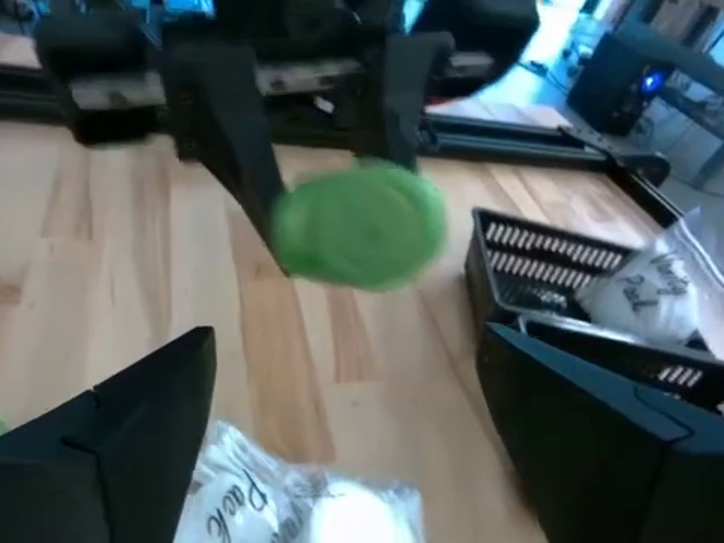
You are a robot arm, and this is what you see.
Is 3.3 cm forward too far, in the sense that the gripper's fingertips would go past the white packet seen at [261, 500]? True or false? false
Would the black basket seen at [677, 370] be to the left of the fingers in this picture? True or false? false
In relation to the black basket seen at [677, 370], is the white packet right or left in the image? left
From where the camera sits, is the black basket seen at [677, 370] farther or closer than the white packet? farther
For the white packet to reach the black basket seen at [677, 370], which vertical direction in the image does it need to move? up
